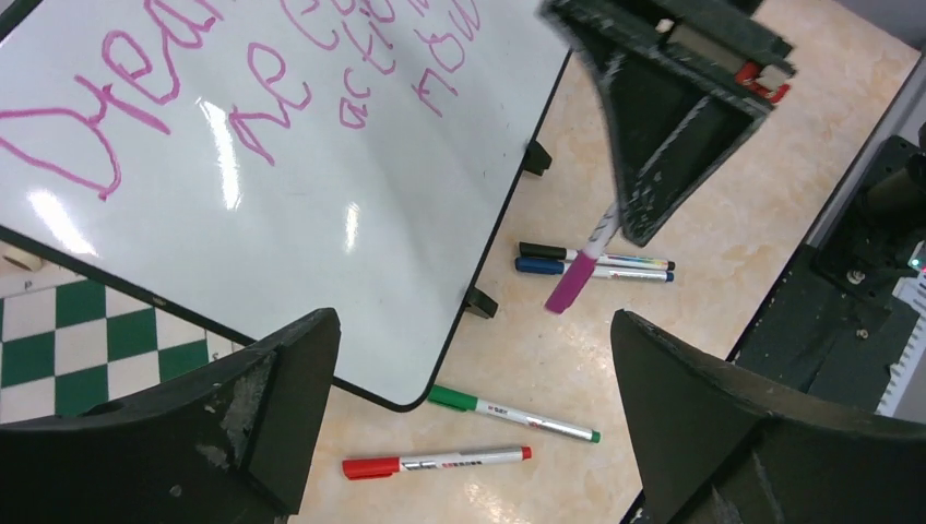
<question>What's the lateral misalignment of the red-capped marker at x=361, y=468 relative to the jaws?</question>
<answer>Left: 8.0 centimeters</answer>
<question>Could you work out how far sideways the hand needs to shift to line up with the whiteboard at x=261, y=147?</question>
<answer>Left: 11.6 centimeters</answer>
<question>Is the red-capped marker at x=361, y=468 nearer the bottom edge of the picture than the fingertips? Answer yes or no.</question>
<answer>Yes</answer>
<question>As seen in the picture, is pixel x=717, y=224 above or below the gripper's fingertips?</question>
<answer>Above</answer>
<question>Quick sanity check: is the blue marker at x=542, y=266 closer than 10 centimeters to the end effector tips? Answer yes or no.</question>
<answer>No</answer>
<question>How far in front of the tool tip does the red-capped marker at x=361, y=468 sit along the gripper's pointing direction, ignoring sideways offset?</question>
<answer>2.5 centimeters</answer>
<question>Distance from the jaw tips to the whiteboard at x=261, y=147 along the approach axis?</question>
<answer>13.5 centimeters</answer>
